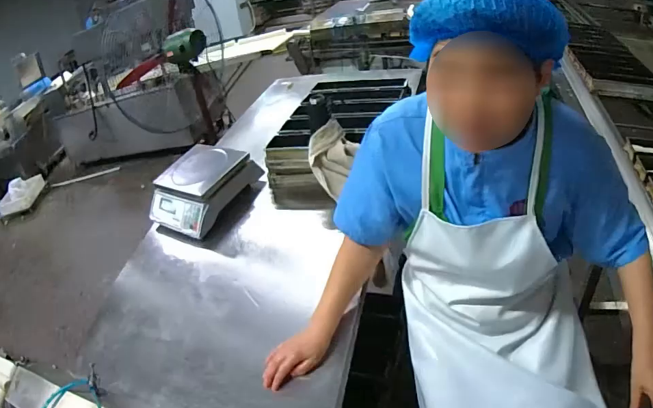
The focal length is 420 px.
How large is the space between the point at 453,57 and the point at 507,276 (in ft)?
1.363

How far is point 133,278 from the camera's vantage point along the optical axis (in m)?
1.225

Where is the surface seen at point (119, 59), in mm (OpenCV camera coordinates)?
(-2226, -1500, 3824)

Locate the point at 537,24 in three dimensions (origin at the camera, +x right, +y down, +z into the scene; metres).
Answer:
(0.235, -0.223, 0.424)

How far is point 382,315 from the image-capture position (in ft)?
3.929

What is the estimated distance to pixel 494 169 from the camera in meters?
0.638

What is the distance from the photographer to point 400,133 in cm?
71.1

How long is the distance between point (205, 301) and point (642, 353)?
993 mm

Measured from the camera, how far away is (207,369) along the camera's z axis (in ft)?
2.867

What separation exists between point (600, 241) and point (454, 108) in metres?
0.408

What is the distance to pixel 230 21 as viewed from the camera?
15.892ft

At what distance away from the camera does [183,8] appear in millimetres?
4504

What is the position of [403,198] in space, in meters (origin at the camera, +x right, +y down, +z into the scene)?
(0.134, -0.011, 0.733)

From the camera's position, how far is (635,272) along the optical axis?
0.625m

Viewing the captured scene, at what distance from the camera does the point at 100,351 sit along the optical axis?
0.992m
